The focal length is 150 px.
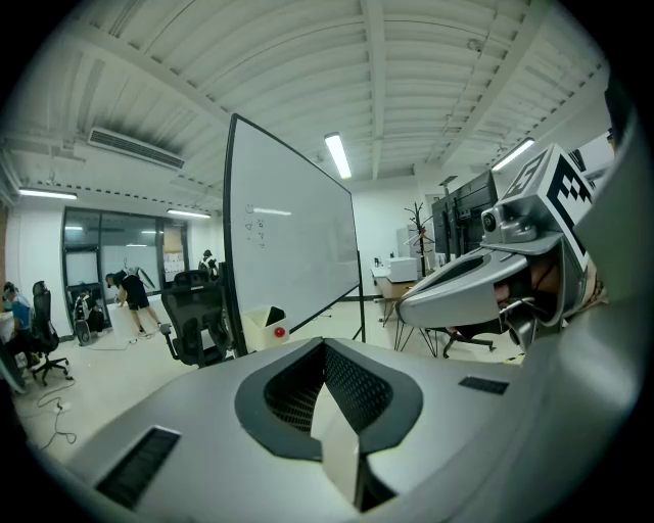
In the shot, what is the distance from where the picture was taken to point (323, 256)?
89.8 centimetres

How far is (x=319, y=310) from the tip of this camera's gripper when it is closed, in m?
0.738

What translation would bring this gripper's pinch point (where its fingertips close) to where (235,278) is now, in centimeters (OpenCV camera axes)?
(-27.9, 0.9, 32.0)

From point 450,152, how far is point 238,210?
3.735m

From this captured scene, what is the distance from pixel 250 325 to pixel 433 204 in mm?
2526

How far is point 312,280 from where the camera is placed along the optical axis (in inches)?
30.60

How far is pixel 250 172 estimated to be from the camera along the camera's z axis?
0.492m

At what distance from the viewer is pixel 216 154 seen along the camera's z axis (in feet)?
6.488

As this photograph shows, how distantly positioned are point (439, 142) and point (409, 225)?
66.38 inches

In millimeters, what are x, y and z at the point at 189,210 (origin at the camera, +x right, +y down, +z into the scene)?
(-3790, -1324, 3412)

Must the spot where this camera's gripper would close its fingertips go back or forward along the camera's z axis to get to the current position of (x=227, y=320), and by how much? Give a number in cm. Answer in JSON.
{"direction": "forward", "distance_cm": 28.9}

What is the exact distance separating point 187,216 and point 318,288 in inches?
200.81

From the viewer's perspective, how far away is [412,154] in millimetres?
2538

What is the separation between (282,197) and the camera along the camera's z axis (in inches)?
25.02

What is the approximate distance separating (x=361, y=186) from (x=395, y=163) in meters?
0.939

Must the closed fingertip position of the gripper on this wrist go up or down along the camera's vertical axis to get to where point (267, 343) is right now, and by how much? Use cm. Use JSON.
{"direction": "down", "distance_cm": 19.0}

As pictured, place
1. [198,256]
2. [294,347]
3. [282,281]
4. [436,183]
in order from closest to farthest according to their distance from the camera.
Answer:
1. [294,347]
2. [282,281]
3. [436,183]
4. [198,256]

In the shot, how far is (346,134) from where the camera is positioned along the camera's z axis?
201.3 centimetres

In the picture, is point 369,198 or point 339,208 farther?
point 369,198

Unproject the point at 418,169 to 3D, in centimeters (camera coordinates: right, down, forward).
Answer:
(212.0, -201.3, 288.3)

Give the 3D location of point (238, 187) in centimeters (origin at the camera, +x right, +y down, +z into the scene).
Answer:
(-28.8, -23.7, 45.2)

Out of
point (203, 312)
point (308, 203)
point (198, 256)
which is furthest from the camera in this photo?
point (198, 256)

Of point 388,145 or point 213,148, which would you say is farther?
point 388,145

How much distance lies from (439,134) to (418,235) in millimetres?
1869

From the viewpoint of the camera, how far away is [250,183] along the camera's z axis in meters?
0.494

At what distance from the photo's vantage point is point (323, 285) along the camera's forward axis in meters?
0.872

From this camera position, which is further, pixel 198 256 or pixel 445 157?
pixel 198 256
